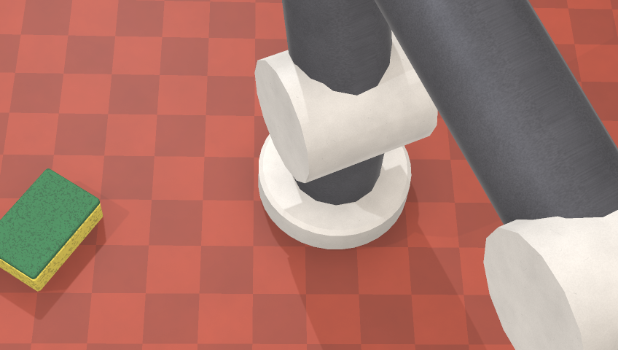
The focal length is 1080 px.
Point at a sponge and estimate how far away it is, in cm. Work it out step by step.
Location: (46, 228)
Edge pixels: (7, 271), (78, 186)
Apparent span = sqrt((78 - 7)^2 + (271 - 186)^2) = 111 px
Real span: about 9.8 cm
Distance = focal length * real span / apparent span = 1080 * 9.8 / 111 = 95.4 cm
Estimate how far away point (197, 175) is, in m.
1.029
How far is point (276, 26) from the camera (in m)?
1.124
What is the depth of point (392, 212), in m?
0.982
